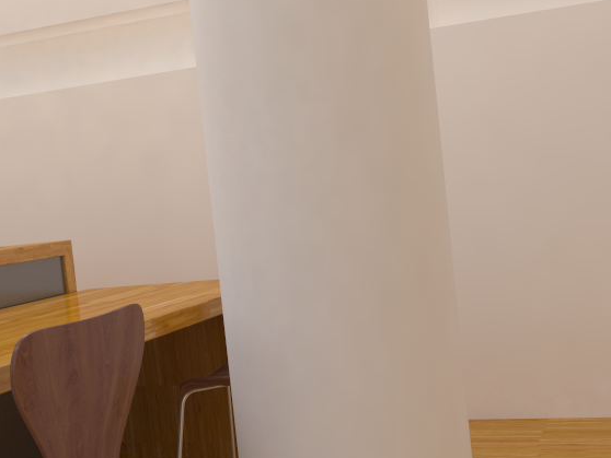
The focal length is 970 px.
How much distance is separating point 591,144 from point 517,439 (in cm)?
100

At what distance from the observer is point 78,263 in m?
3.94

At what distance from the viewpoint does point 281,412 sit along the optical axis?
1.62 m

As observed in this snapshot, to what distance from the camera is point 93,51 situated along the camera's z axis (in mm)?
4098

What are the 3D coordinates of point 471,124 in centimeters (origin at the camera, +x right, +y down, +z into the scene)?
(57, -36, 337)

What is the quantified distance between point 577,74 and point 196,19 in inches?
74.9

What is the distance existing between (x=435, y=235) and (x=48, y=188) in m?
2.63

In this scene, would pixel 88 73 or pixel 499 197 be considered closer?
pixel 499 197

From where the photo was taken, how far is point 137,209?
3831 mm

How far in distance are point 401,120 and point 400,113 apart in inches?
0.5

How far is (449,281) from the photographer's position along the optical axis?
1.71m

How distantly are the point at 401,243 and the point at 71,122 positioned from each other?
2.59 meters

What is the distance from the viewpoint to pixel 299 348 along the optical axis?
62.9 inches

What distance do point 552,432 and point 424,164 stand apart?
1.80 meters

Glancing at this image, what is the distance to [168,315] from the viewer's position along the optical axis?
2324 millimetres

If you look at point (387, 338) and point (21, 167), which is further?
point (21, 167)

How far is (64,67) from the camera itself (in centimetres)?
415

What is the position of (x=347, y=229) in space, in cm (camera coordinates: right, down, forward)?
(7, 0, 158)

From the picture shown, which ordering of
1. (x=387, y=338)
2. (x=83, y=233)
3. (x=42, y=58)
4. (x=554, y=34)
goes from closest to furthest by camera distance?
1. (x=387, y=338)
2. (x=554, y=34)
3. (x=83, y=233)
4. (x=42, y=58)

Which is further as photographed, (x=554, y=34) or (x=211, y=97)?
(x=554, y=34)

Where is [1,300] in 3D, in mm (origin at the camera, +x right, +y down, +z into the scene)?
(-933, 219, 2955)

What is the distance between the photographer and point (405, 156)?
5.31 ft

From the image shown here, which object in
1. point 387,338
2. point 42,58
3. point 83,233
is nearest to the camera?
point 387,338
